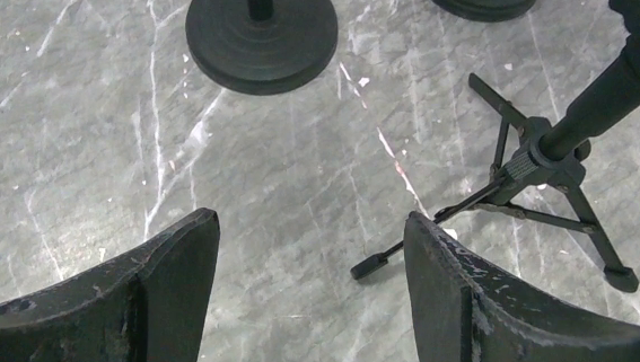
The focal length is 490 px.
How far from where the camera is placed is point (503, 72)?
0.359 m

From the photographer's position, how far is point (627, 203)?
0.327 meters

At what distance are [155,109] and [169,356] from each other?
0.254 metres

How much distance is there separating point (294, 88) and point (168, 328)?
25.5 centimetres

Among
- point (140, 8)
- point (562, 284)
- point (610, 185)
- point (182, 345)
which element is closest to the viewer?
point (182, 345)

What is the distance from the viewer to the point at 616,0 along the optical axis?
0.496 ft

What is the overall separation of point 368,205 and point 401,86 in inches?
3.73

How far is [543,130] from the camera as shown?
241mm

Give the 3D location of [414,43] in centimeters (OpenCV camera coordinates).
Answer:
(7.2, -10.4, 36.3)

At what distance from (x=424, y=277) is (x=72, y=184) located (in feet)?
0.877

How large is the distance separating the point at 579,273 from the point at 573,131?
13.7 centimetres

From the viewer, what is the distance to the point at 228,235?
0.305 metres

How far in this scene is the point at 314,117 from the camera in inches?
13.23

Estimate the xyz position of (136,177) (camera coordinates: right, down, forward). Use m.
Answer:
(-0.118, -0.002, 0.314)

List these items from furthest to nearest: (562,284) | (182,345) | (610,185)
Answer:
(610,185)
(562,284)
(182,345)

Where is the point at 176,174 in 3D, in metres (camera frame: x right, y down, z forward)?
(-0.092, -0.005, 0.317)

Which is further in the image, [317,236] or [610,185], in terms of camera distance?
[610,185]

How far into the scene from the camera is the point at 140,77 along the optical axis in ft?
1.115

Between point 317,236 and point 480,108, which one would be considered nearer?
point 317,236

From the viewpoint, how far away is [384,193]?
320 mm

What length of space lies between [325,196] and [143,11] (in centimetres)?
19.6

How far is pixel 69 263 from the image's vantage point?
29.4 cm

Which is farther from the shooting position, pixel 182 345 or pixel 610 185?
pixel 610 185
